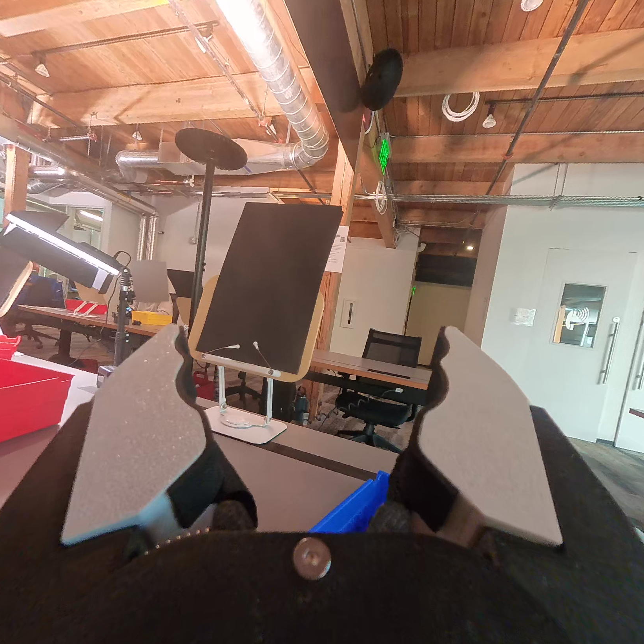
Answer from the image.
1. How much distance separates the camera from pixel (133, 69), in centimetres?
Approximately 366.4 centimetres
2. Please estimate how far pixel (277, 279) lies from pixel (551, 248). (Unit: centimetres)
Approximately 477.0 centimetres
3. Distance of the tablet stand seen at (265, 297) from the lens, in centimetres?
Approximately 78.7 centimetres
